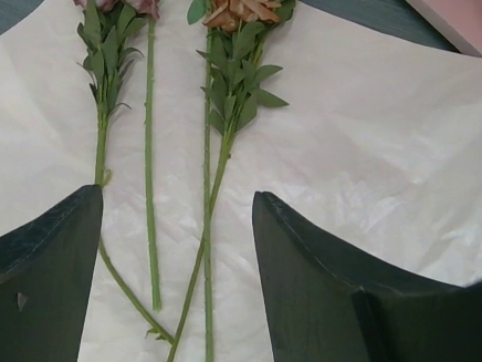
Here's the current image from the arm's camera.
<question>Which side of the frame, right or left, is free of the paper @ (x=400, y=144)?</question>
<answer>Left.</answer>
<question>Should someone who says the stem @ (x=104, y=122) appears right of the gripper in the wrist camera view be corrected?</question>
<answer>Yes.</answer>
